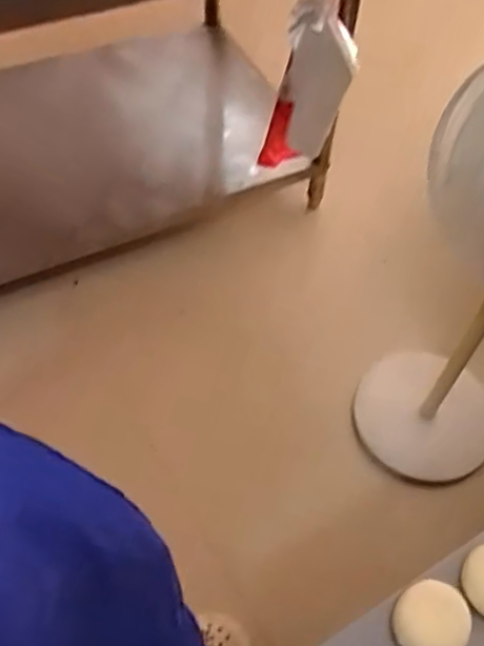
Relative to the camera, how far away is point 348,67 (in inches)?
51.63

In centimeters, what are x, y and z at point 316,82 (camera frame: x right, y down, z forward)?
(16.1, -48.6, 136.3)

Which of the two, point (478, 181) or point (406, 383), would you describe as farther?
point (406, 383)

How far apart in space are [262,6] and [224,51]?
0.27 m

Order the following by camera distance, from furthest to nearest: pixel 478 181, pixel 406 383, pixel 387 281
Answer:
pixel 387 281
pixel 406 383
pixel 478 181

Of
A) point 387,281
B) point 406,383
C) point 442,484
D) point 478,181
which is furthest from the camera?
point 387,281

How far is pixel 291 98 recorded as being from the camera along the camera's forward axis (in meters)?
1.40

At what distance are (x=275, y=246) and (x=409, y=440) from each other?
0.81m

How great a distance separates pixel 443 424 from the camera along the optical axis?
1352 millimetres

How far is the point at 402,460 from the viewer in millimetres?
1362

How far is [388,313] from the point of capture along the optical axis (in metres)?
1.72

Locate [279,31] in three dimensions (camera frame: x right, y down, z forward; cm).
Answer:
(8.8, -61.0, 143.5)

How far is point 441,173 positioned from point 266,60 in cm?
73.0

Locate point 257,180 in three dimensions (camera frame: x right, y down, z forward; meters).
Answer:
(0.046, -0.349, 1.637)

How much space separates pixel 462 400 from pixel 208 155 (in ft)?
3.03

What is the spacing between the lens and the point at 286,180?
1674 millimetres

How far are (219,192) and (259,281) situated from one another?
0.35 meters

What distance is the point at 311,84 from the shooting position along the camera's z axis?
1.37 meters

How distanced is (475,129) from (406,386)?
70.4cm

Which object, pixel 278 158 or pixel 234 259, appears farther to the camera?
pixel 234 259

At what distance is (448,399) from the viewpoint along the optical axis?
1360mm

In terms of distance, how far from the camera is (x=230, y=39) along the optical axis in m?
1.61

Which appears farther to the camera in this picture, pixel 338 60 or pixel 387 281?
pixel 387 281
